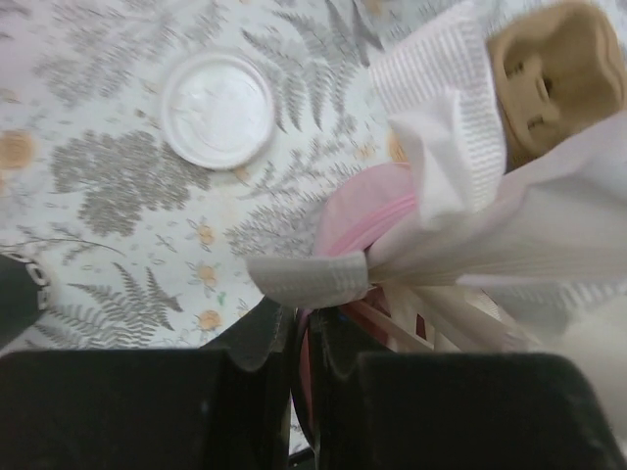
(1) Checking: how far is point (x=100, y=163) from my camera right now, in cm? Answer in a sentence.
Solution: Point (x=100, y=163) lies at roughly 31.7 centimeters from the camera.
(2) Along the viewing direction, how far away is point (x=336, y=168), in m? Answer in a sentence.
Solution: Relative to the camera, point (x=336, y=168) sits at a depth of 0.336 meters.
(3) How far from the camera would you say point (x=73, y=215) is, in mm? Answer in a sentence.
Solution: In camera coordinates, point (x=73, y=215) has a depth of 320 millimeters.
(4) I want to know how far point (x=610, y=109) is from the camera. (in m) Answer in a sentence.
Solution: From where the picture was taken, point (x=610, y=109) is about 0.282 meters away.
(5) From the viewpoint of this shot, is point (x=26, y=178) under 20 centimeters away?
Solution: No
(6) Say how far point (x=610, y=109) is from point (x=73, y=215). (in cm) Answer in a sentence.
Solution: In the real scene, point (x=610, y=109) and point (x=73, y=215) are separated by 43.1 centimeters, point to point.
